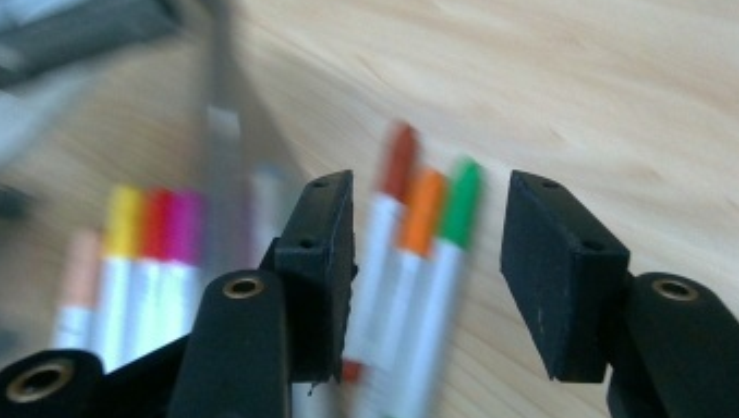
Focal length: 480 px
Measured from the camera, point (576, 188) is 23.2 centimeters away.
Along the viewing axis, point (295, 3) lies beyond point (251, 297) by 27.5 centimeters.
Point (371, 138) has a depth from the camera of 27.8 centimeters.
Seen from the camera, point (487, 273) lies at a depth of 22.8 centimeters.
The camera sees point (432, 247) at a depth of 22.8 centimeters.
